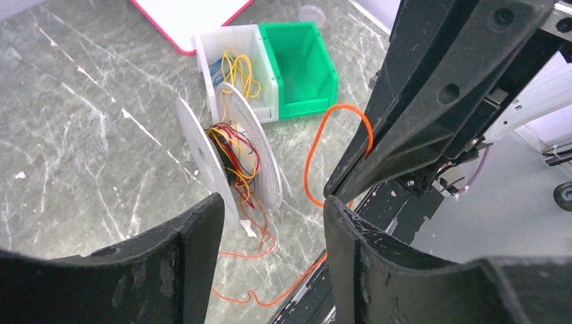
Estimate the camera's range to point (283, 37). I need it in centimeters. Leave out the unit.
58.9

Point (156, 71) is it farther from camera than point (347, 257)? Write 1 for yes and 0 for no.
1

Need depth of point (516, 92) from the camera. I need it in centimeters. Leave out the unit.
15.0

camera to point (318, 147) distance pls
I need it in centimeters. Leave out the unit.
57.8

